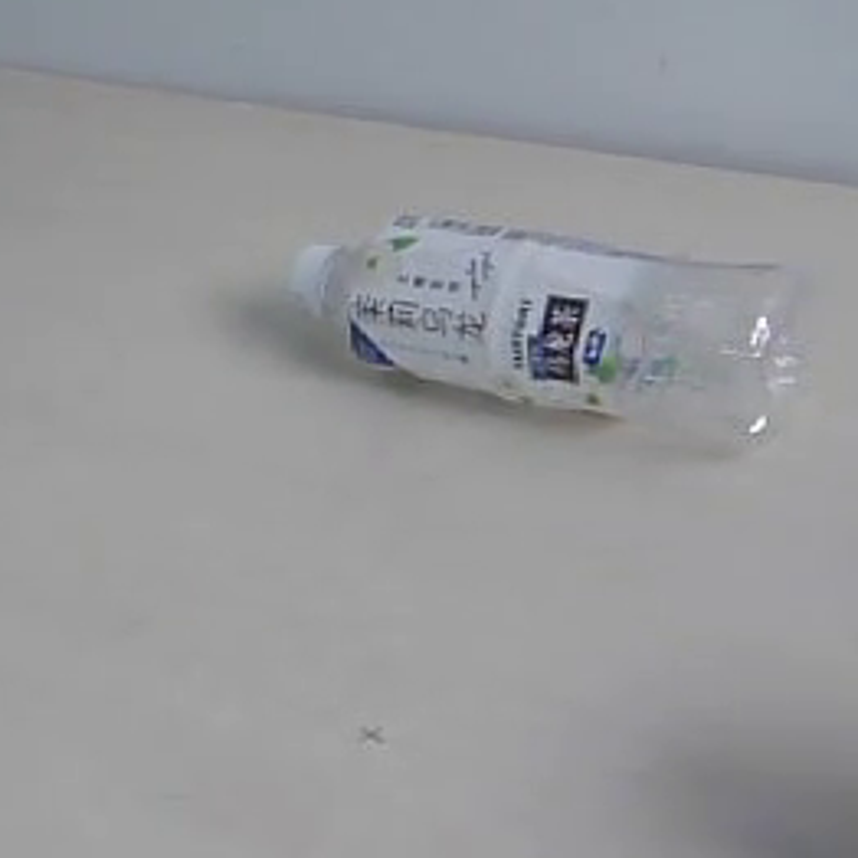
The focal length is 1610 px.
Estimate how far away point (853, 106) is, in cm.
68.8
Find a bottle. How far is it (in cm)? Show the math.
Location: (528, 319)
Edges: (294, 287), (796, 362)
Span in pixels = sqrt((796 - 294)^2 + (362 - 287)^2) = 508 px
Actual span ≈ 20.4 cm
Distance = focal length * actual span / span in pixels = 1610 * 20.4 / 508 = 64.7 cm
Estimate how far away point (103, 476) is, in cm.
65.8
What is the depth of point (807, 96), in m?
0.695
